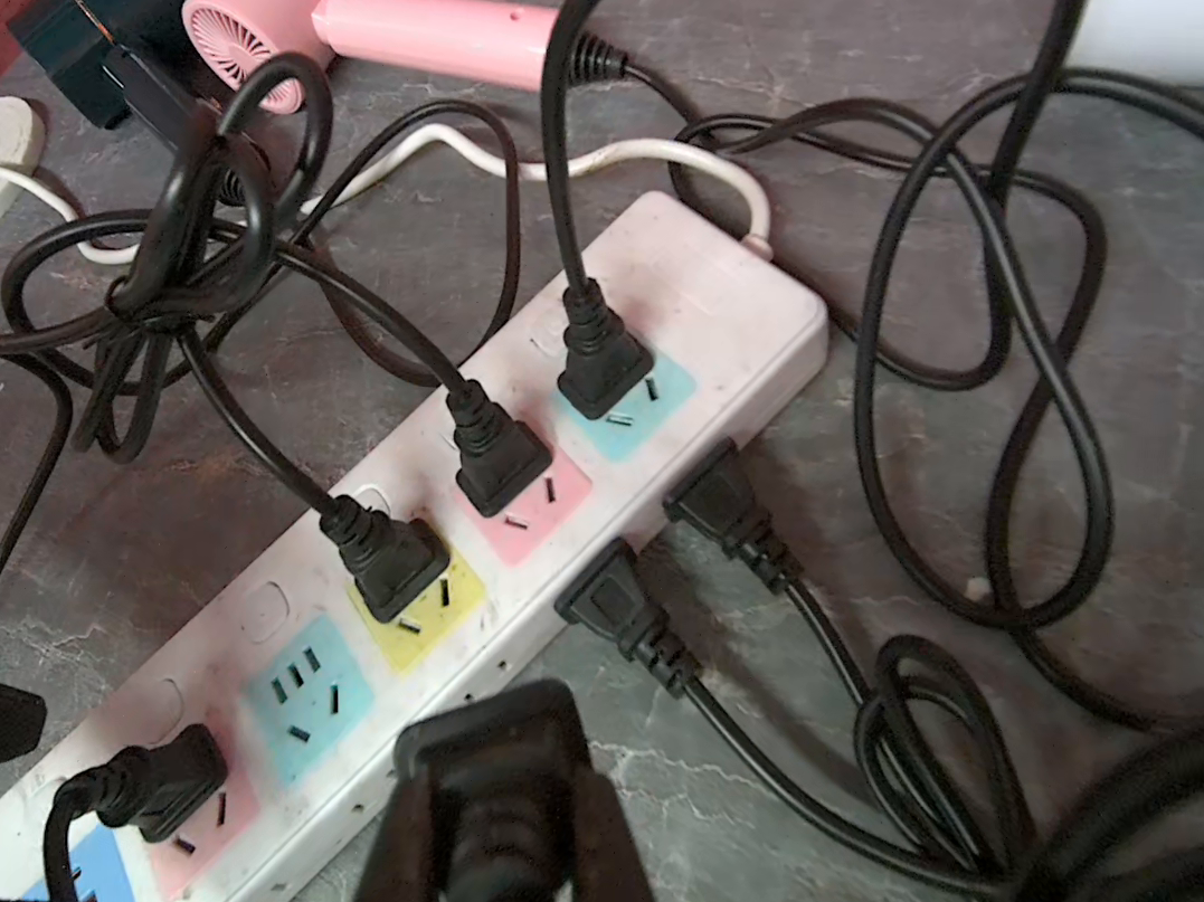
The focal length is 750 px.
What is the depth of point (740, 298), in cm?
23.3
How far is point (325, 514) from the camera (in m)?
0.20
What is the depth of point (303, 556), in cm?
24.2
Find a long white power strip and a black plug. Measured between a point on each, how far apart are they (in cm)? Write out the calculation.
Long white power strip: pixel (305, 681), depth ≈ 22.3 cm
Black plug: pixel (395, 556), depth ≈ 21.2 cm
Gap across the image ≈ 4.6 cm
Depth gap = 22.3 − 21.2 = 1.1 cm
Distance = √(gap across the image² + depth gap²) = √(4.6² + 1.1²) = 4.7 cm
